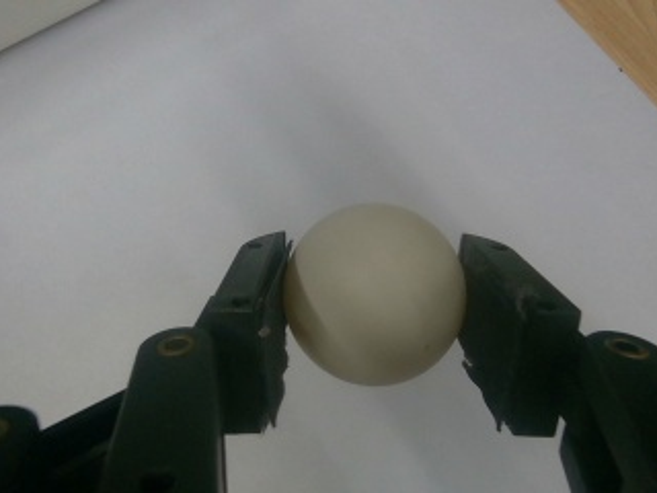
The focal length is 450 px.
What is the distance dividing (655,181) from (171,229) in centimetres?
29.2

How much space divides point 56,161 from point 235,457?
6.92 inches

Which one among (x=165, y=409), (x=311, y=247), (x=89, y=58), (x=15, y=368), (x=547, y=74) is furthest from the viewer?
(x=547, y=74)

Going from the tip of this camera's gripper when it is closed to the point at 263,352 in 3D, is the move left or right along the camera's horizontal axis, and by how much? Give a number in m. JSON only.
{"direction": "left", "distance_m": 0.020}

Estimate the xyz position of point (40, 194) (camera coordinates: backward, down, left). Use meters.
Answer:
(-0.227, -0.027, 0.148)

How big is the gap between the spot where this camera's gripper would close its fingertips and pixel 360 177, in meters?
0.147

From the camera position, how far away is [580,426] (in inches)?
2.69

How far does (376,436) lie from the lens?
0.222m

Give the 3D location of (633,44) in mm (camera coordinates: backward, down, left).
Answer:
(-323, -148, -222)

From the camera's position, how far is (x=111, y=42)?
25.0 centimetres

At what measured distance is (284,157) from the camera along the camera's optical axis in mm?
248

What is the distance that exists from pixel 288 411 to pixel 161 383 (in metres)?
0.170

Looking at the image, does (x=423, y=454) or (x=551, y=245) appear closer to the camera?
(x=423, y=454)

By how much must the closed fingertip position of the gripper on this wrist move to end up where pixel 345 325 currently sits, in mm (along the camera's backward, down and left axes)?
(28, 9, 5)

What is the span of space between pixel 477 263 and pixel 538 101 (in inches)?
9.13

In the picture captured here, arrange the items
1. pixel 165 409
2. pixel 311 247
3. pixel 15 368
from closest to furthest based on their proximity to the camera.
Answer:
pixel 165 409
pixel 311 247
pixel 15 368

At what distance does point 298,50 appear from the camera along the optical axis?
26.5 centimetres

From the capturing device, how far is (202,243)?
232 mm

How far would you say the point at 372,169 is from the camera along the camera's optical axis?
25.4cm

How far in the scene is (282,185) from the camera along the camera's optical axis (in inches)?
9.63

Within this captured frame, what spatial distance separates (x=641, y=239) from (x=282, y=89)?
0.232m

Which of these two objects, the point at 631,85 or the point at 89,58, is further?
the point at 631,85

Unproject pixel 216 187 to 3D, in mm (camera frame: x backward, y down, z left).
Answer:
(-239, -31, 60)

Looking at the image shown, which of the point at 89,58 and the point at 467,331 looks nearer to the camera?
the point at 467,331

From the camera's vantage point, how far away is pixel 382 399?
22.6 centimetres

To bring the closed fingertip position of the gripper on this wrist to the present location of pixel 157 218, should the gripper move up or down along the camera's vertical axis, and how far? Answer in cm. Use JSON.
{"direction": "up", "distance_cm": 2.1}

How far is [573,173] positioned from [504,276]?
0.227 m
